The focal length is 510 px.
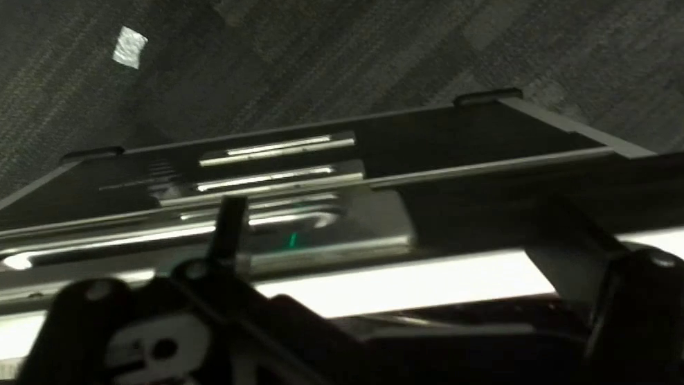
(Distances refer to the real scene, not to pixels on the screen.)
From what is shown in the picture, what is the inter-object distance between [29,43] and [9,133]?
0.192 meters

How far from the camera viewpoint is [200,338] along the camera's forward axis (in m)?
0.101

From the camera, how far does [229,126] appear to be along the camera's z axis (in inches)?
39.36

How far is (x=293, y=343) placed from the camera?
8.3 cm

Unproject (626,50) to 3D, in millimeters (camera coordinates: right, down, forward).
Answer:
(509, -253, 942)

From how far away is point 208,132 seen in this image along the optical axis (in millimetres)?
1005

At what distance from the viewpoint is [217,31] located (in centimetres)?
94.0

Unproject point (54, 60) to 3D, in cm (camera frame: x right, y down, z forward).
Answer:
(-56.0, -25.7, 96.9)

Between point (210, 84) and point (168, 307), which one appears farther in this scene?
point (210, 84)

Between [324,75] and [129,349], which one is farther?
[324,75]

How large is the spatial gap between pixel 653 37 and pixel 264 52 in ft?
2.283

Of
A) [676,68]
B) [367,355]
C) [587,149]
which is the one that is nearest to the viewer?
[367,355]

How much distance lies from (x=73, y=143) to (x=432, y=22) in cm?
74.9

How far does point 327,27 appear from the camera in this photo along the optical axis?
3.055ft

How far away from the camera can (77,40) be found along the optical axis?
3.134 ft

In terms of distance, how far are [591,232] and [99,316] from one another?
114mm

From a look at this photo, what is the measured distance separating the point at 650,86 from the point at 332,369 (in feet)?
3.516

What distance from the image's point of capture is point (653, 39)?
0.936 metres

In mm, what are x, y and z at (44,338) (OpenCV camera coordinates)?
(-53, 26, 88)

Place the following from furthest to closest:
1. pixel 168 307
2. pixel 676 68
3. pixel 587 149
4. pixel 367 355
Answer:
pixel 676 68 → pixel 587 149 → pixel 168 307 → pixel 367 355

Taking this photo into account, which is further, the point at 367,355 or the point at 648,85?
the point at 648,85

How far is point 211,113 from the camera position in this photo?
992 millimetres

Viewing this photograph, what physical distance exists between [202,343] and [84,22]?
102.3 cm
